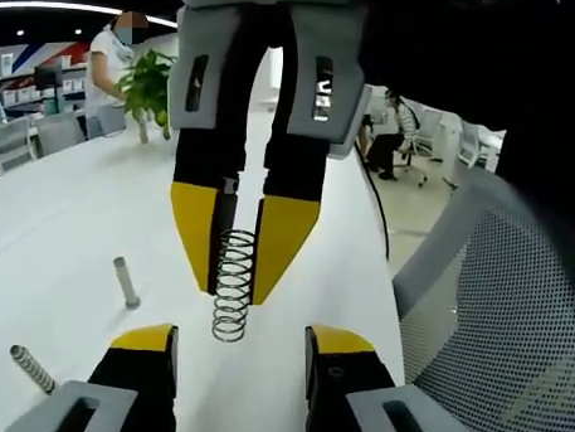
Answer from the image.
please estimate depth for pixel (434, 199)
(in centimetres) 259.2 centimetres.
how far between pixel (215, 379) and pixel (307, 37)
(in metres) 0.225 metres.
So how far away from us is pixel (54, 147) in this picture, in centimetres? 154.4 centimetres.
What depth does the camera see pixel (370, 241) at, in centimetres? 37.5 centimetres.
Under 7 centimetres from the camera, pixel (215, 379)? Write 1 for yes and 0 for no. 0
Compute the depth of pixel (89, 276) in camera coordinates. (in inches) 9.8 inches.
